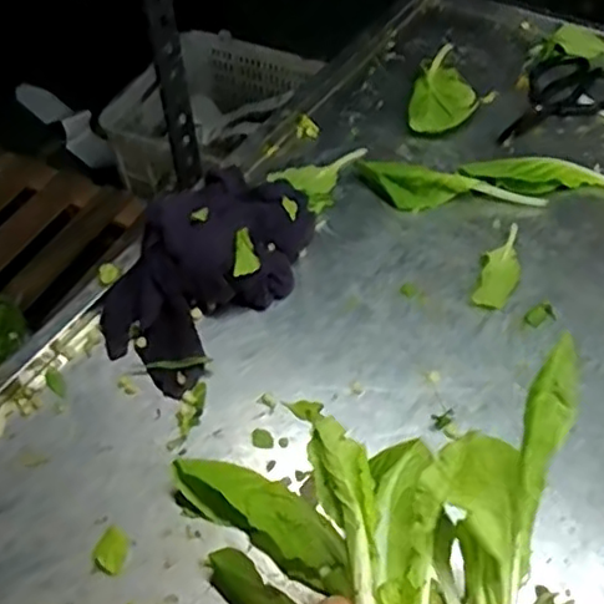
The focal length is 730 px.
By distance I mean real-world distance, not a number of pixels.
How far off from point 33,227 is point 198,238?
1274mm

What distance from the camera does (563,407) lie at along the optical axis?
45.0 cm

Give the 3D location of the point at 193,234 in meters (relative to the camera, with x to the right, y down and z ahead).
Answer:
(-0.098, -0.061, 0.661)

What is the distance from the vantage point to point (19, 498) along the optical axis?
56.9 centimetres

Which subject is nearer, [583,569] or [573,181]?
[583,569]

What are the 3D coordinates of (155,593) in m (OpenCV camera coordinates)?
(-0.105, 0.208, 0.520)

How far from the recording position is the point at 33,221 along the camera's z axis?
5.885 feet

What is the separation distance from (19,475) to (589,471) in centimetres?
44.8

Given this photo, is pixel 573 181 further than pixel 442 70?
No

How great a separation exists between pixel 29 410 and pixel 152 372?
10.7 centimetres

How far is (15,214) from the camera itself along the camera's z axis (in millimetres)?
1791

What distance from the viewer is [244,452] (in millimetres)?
588

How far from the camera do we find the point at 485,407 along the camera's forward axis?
0.605m

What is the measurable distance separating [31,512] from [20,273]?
1193 mm

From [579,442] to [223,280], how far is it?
325 millimetres

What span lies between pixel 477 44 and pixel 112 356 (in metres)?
0.592

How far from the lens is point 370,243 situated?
0.722 metres

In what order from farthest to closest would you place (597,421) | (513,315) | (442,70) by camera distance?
1. (442,70)
2. (513,315)
3. (597,421)

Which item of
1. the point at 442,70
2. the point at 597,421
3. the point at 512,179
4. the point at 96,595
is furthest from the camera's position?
the point at 442,70

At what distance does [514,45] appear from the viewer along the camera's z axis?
90.4 centimetres

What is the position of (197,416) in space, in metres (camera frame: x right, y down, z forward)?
(-0.087, 0.095, 0.605)

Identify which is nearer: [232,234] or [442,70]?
[232,234]

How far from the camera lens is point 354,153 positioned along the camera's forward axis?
0.803m
